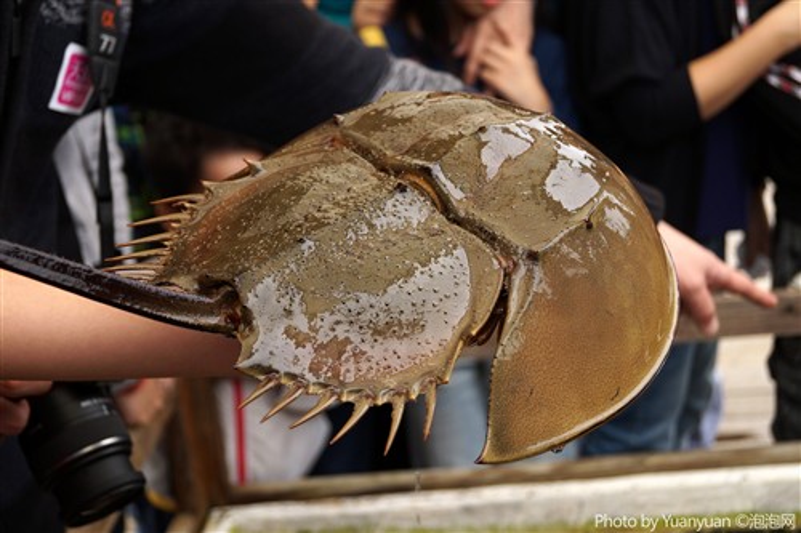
1. What's the minimum gripper opening that fits around the black camera at pixel [80, 452], in centimetres? Roughly is fine.
~11 centimeters
2. Find the real distance, not the image one, between the horseshoe crab shell at pixel [434, 266] and the black camera at pixel [80, 452]. I need it in centimetres. Roughly is fine.
~39 centimeters
3. What does the red badge at pixel [72, 82] measure lengthwise, in centimetres? Roughly is fine.
~5 centimeters
4. Of the red badge at pixel [72, 82] and the horseshoe crab shell at pixel [434, 266], which one is farther from the camera?
the red badge
